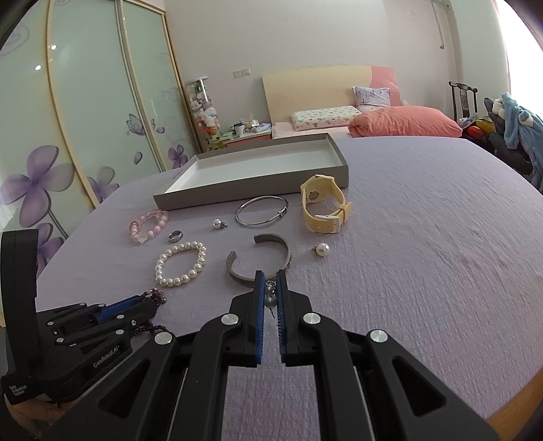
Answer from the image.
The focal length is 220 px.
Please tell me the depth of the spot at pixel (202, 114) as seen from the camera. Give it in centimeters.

196 cm

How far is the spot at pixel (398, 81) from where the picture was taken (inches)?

70 in

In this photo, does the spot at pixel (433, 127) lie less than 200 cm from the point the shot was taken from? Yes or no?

yes

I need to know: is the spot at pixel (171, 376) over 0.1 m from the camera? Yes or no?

no

